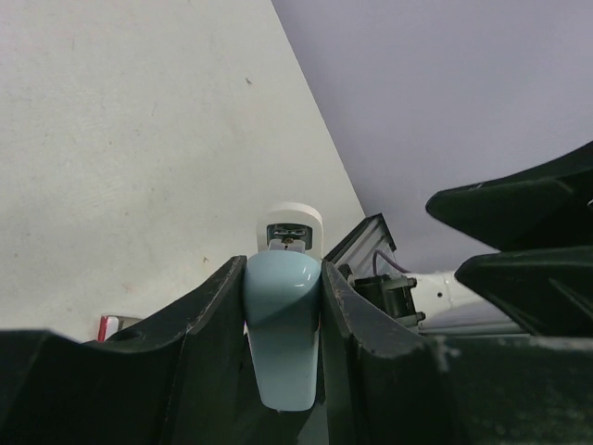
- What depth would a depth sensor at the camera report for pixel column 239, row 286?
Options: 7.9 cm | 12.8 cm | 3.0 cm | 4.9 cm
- 12.8 cm
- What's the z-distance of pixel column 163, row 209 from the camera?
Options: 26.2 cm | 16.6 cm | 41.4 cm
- 41.4 cm
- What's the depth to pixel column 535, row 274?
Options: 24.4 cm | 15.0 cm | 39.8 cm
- 15.0 cm
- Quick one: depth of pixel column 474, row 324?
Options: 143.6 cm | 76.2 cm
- 76.2 cm
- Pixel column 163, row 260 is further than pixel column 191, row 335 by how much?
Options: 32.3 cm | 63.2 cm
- 32.3 cm
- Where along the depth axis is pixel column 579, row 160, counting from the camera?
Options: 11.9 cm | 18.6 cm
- 18.6 cm
